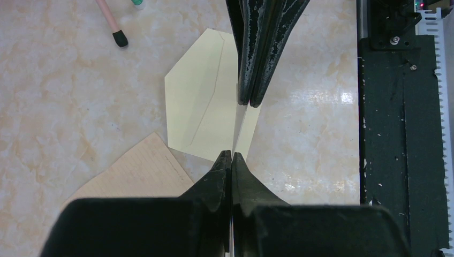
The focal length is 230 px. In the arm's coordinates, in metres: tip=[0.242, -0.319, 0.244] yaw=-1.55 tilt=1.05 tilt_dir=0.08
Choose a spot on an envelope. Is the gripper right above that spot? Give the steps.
Envelope: pixel (212, 124)
Going straight down, the gripper lands at: (245, 165)
Gap right in the image: about -0.054 m
Gap up in the image: about 0.067 m
Image right, in the arm's axes = (cos(yaw), sin(yaw)) = (cos(-1.55), sin(-1.55)) = (0.021, -1.000)
Image up, in the arm's axes = (-sin(yaw), cos(yaw)) = (1.000, 0.021)
Move = gap right * image right + gap up * image up = -0.054 * (0.021, -1.000) + 0.067 * (1.000, 0.021) = (0.066, 0.055) m
New position = tip + move = (0.242, -0.319) + (0.066, 0.055) = (0.308, -0.264) m
Length of the move = sqrt(0.066^2 + 0.055^2) = 0.086 m
Lined up (within 0.02 m)? 0.086 >= 0.02, so no
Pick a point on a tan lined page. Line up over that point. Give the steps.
Tan lined page: pixel (145, 174)
Going straight down, the gripper lands at: (245, 165)
Gap right in the image: about -0.161 m
Gap up in the image: about -0.015 m
Image right, in the arm's axes = (cos(yaw), sin(yaw)) = (cos(-1.55), sin(-1.55)) = (0.021, -1.000)
Image up, in the arm's axes = (-sin(yaw), cos(yaw)) = (1.000, 0.021)
Move = gap right * image right + gap up * image up = -0.161 * (0.021, -1.000) + (-0.015) * (1.000, 0.021) = (-0.018, 0.161) m
New position = tip + move = (0.242, -0.319) + (-0.018, 0.161) = (0.224, -0.158) m
Length of the move = sqrt((-0.018)^2 + 0.161^2) = 0.162 m
Already lined up (within 0.02 m)? 0.162 >= 0.02, so no
